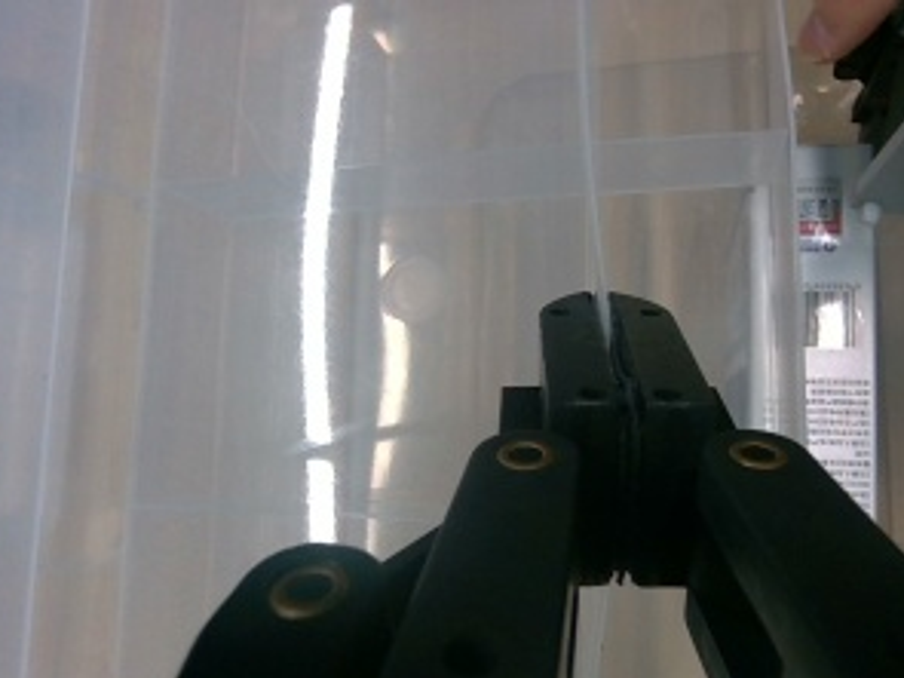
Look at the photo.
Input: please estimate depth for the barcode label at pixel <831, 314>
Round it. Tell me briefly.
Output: From the lens, the barcode label at pixel <831, 314> is about 19 centimeters away.
